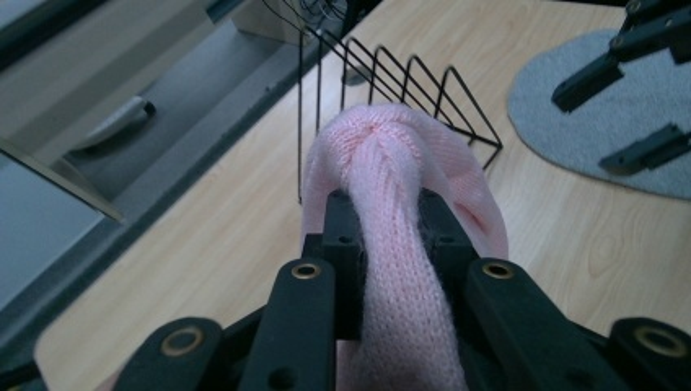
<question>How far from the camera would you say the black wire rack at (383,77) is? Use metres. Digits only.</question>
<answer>0.529</answer>
